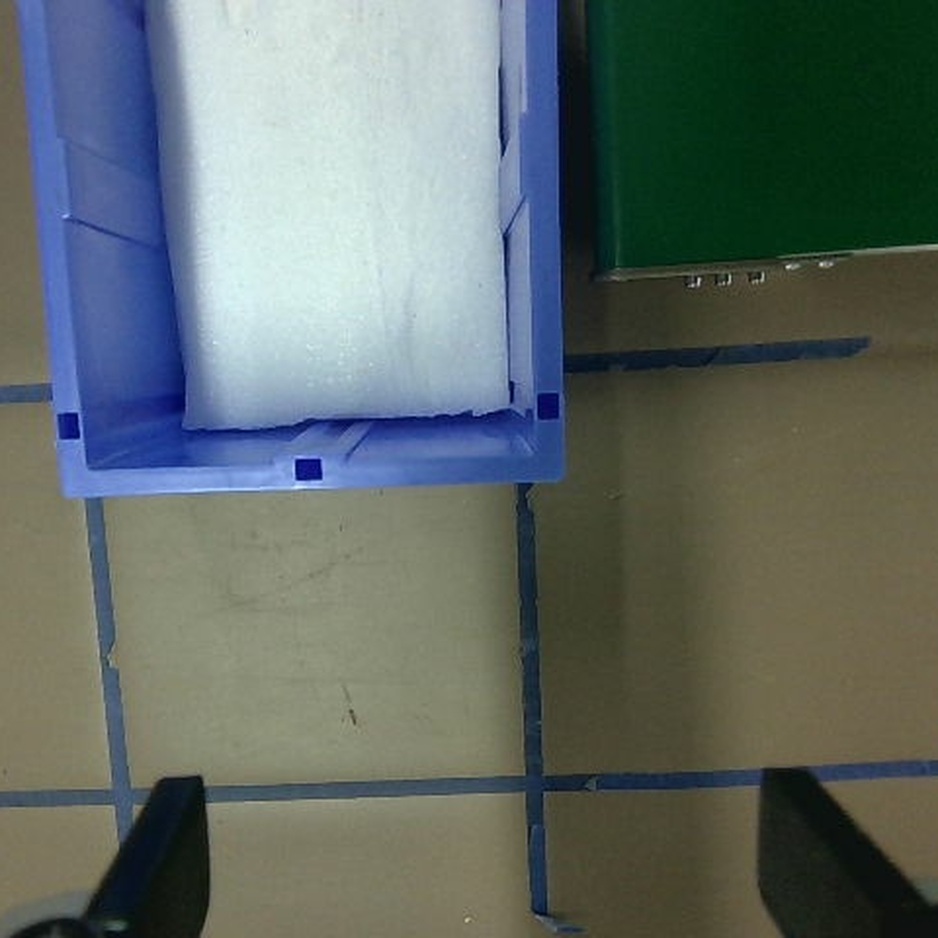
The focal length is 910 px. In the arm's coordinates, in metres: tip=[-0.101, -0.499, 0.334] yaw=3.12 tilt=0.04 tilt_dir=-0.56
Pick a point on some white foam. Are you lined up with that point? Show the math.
White foam: pixel (329, 127)
Going straight down, the gripper lands at: (453, 518)
Error right in the picture ≈ -0.057 m
Error up in the picture ≈ 0.199 m
Picture right, in the arm's axes = (cos(yaw), sin(yaw)) = (cos(3.12), sin(3.12)) = (-1.000, 0.022)
Picture up, in the arm's axes = (-sin(yaw), cos(yaw)) = (-0.022, -1.000)
Move = error right * picture right + error up * picture up = -0.057 * (-1.000, 0.022) + 0.199 * (-0.022, -1.000) = (0.053, -0.200) m
New position = tip + move = (-0.101, -0.499) + (0.053, -0.200) = (-0.048, -0.699) m
Distance to move = sqrt(0.053^2 + (-0.200)^2) = 0.207 m
Lined up (within 0.02 m)? 0.207 >= 0.02, so no
